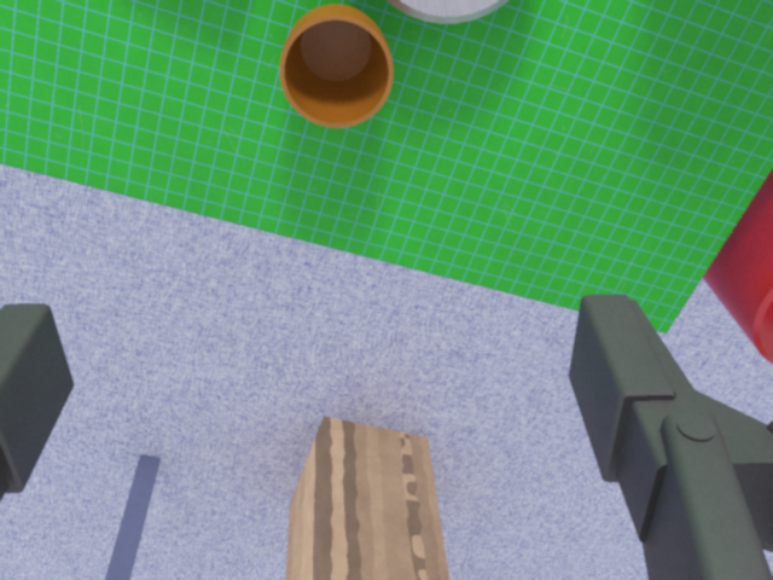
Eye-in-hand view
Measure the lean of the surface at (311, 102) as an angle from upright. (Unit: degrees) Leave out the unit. 4
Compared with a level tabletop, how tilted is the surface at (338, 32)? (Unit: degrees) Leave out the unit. 0
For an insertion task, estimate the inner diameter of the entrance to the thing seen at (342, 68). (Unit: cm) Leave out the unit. 5
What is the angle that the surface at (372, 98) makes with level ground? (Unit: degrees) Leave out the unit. 87
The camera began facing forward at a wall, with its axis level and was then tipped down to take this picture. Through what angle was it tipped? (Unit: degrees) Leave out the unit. 57
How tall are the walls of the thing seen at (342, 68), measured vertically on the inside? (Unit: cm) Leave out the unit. 4
